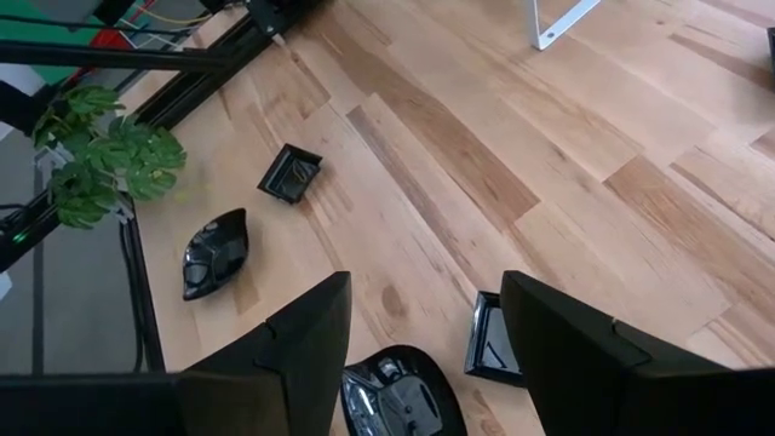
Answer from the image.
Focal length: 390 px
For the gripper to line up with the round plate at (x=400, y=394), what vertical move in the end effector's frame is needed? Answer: 6.7 inches down in the wrist view.
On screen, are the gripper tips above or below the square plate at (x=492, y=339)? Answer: The gripper tips appear above the square plate at (x=492, y=339) in the frame.
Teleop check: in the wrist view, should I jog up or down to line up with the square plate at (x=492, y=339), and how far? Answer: It's 5.2 inches down.
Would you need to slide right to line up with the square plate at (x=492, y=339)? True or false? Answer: True.
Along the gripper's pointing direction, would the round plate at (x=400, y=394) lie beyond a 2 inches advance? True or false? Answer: True.
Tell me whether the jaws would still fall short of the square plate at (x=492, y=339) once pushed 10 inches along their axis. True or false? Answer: False.
